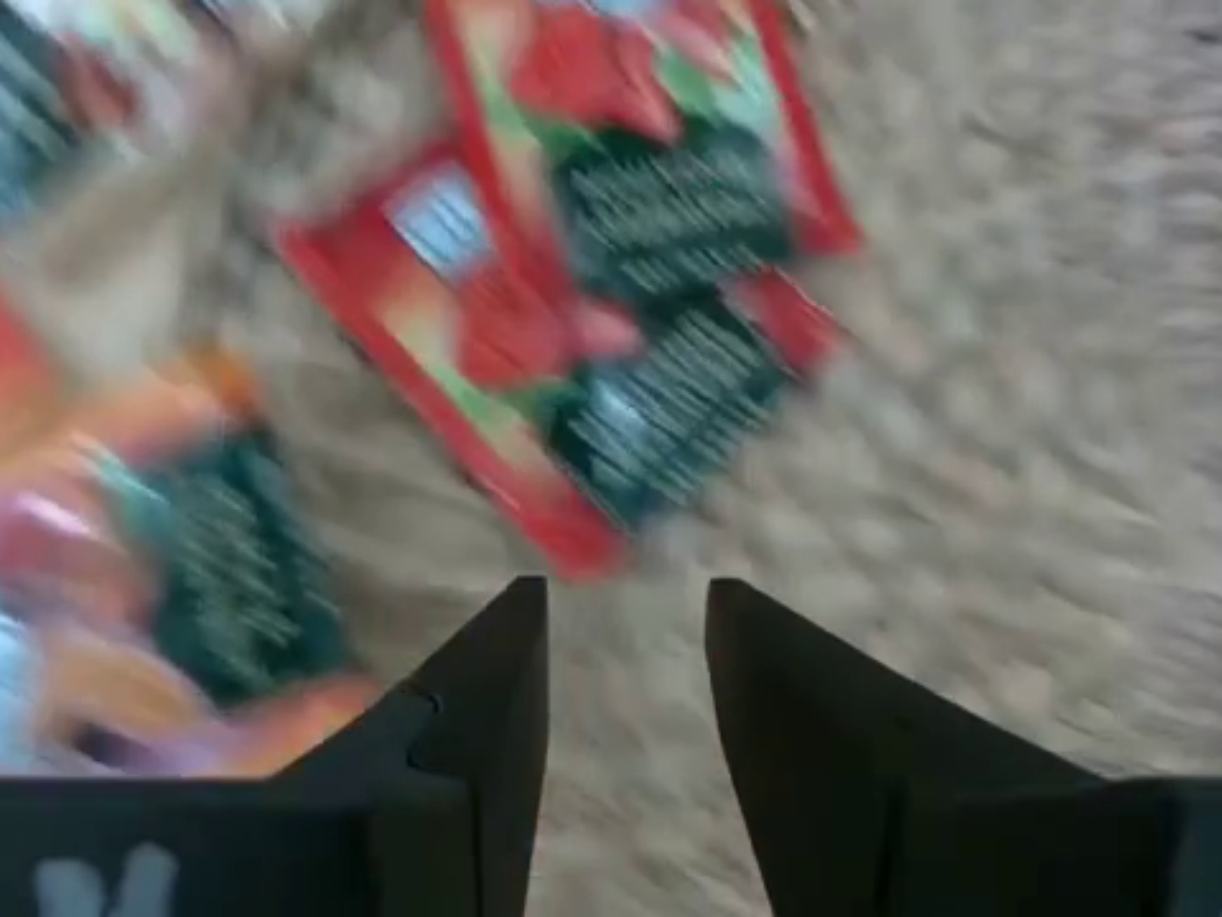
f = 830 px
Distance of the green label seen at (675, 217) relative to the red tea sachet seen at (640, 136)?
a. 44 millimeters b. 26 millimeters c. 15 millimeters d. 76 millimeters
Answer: c.
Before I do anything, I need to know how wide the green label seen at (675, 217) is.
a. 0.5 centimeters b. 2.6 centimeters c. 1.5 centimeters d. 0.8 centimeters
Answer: b.
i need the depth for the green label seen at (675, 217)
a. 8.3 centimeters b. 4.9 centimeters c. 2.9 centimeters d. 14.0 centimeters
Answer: d.
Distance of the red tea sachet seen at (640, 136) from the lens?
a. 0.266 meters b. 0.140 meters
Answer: b.
